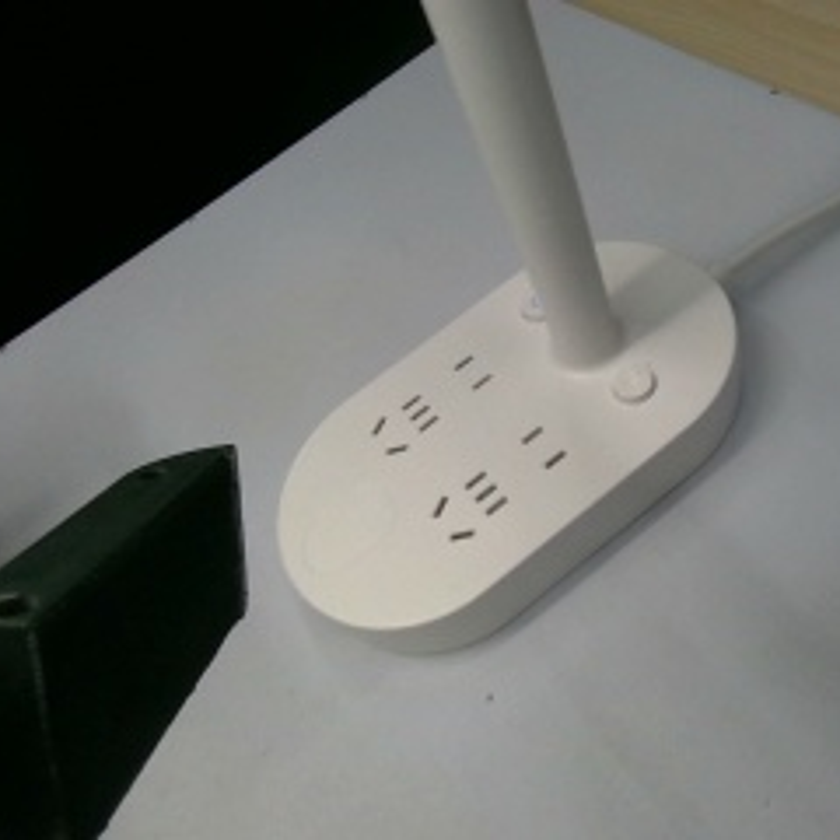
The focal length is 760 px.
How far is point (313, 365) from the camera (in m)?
0.348
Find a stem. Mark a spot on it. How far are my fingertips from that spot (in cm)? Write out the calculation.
Where the fingertips would meet: at (562, 478), depth: about 11.2 cm
Stem: at (516, 166), depth: about 19.3 cm
Forward = object depth - fingertip depth = 19.3 - 11.2 = 8.1 cm
Right of the fingertips: about -0.5 cm
Down from the fingertips: about -7.3 cm
Distance = sqrt(forward^2 + right^2 + down^2) = sqrt(8.1^2 + (-0.5)^2 + (-7.3)^2) = 10.9 cm
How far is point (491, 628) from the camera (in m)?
0.249
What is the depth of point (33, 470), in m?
0.366
